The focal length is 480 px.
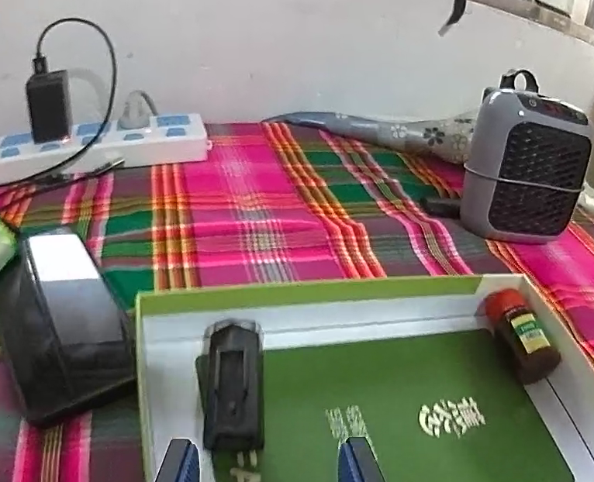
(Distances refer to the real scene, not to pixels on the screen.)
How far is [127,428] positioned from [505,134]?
0.333 metres

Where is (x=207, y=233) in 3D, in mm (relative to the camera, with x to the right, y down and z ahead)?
(-64, -6, 342)

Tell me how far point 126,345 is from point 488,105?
0.317 meters

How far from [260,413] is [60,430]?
101 millimetres

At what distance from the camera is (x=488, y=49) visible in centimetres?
58.5

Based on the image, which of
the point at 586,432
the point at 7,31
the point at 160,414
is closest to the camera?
the point at 160,414

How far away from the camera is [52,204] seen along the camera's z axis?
1.215 ft

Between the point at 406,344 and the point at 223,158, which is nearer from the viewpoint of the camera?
the point at 406,344

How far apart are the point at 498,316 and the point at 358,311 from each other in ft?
0.303

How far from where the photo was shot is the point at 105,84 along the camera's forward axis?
0.515 m

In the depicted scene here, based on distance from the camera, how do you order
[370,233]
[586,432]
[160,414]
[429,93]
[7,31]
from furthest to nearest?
[429,93]
[7,31]
[370,233]
[586,432]
[160,414]

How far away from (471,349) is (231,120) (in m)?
0.415

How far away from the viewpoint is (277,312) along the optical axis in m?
0.252

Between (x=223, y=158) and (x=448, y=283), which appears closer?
(x=448, y=283)

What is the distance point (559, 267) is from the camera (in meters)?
0.386

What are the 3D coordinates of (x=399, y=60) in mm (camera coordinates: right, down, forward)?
(132, -235, 576)

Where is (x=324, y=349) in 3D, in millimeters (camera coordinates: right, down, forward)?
(15, 58, 255)

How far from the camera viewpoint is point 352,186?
0.452m

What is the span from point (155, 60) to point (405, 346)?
0.432m

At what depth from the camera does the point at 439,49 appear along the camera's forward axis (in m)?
0.576

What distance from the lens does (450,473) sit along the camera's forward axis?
20.2 cm

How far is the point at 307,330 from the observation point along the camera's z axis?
0.264m

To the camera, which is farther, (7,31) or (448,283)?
(7,31)
